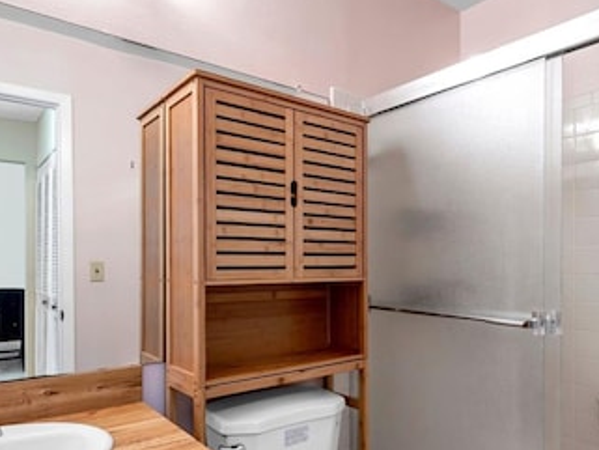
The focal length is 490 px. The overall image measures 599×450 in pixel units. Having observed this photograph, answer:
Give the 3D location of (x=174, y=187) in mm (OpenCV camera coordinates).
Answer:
(-329, -95, 1394)

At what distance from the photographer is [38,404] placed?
1.24 m

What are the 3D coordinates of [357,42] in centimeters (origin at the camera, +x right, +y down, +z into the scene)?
(25, -75, 208)

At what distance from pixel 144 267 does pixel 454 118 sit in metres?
1.06

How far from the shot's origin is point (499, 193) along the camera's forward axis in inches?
55.9

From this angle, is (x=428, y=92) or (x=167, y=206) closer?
(x=167, y=206)

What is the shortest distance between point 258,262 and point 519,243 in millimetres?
744

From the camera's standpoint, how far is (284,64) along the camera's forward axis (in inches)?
73.3

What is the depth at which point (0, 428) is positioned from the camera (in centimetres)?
112

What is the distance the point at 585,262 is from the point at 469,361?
0.81m

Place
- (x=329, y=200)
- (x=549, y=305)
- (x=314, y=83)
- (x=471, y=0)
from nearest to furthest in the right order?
(x=549, y=305) < (x=329, y=200) < (x=314, y=83) < (x=471, y=0)

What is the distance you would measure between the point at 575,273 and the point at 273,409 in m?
1.40

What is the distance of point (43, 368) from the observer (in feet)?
4.17

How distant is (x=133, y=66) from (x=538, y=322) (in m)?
1.35

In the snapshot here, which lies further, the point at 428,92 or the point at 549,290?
the point at 428,92

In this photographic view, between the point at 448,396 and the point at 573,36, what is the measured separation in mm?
1143

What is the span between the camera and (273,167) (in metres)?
1.41

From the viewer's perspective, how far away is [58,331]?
1.31 meters

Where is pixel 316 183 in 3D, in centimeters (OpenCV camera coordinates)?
(6, -12, 150)

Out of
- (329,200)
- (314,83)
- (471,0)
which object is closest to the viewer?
(329,200)

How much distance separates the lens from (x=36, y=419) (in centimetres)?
123

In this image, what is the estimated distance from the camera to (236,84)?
136 cm

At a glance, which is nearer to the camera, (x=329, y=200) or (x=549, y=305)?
(x=549, y=305)
